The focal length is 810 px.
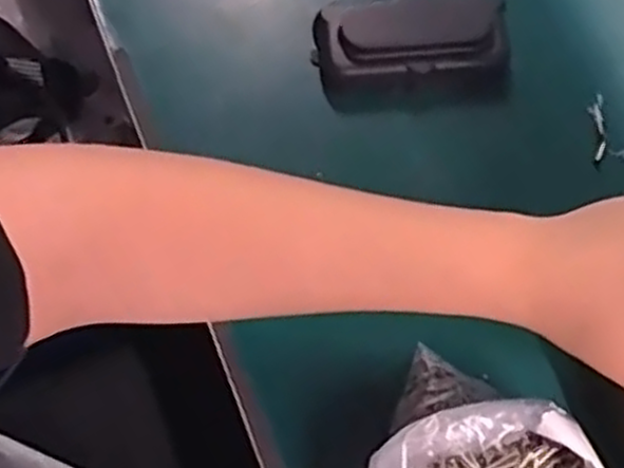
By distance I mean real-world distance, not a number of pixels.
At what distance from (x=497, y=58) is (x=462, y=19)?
29 millimetres

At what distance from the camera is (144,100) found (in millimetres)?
468

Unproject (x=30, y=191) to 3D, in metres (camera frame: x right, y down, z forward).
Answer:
(-0.107, -0.016, 0.310)

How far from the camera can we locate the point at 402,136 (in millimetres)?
460

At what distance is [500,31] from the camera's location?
0.447 metres

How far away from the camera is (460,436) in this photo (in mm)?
348

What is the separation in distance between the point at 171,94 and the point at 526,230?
0.227 meters

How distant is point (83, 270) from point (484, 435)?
0.182 meters

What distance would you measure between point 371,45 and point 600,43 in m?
0.142

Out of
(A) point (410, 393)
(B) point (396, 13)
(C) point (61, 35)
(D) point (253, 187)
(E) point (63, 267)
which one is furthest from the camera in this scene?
(C) point (61, 35)

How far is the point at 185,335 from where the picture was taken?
0.633 metres

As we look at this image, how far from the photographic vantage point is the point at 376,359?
1.355 ft

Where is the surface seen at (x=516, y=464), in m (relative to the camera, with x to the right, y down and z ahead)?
(0.093, 0.104, 0.362)

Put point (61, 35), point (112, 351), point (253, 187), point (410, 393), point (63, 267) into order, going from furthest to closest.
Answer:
1. point (61, 35)
2. point (112, 351)
3. point (410, 393)
4. point (253, 187)
5. point (63, 267)

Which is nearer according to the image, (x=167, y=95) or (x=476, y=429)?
(x=476, y=429)

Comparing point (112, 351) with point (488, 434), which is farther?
point (112, 351)

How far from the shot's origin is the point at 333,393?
16.09 inches

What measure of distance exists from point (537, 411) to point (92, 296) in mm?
196

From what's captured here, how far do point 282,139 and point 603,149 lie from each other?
0.591ft

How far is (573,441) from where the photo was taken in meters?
0.350

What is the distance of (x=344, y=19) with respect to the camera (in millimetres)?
444

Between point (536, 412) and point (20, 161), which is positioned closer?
point (20, 161)

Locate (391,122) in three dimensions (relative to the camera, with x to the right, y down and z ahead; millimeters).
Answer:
(45, -63, 458)
